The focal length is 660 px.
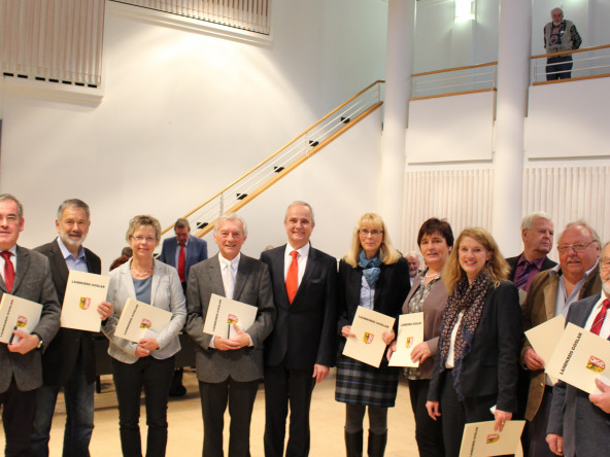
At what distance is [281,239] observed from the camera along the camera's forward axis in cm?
1026

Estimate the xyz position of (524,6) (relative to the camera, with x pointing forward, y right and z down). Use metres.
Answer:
(9.25, 3.09, -3.12)

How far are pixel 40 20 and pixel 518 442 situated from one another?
8226mm

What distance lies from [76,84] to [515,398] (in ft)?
26.1

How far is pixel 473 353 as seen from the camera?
10.1 ft

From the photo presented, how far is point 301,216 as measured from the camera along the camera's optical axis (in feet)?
12.7

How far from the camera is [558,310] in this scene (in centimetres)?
327

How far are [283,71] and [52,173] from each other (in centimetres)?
436

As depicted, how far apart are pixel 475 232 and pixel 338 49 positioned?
372 inches

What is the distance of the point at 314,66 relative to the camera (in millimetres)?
11702

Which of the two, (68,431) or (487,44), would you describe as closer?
(68,431)

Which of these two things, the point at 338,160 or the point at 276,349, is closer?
the point at 276,349

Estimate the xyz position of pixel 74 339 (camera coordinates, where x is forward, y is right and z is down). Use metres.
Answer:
(3.45, -1.22, 0.59)

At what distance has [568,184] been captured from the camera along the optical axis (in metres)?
8.98

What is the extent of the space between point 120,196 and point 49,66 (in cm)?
202

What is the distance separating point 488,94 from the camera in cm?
962

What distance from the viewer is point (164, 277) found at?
3.75 m

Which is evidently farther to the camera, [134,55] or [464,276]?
[134,55]

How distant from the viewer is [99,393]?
21.5ft

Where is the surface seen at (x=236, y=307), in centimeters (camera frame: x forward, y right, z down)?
(367, -38, 44)

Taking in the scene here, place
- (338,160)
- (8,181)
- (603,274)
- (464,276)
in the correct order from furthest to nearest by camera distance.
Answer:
1. (338,160)
2. (8,181)
3. (464,276)
4. (603,274)

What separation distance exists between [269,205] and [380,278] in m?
6.35

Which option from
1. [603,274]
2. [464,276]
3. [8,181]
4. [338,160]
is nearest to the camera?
[603,274]
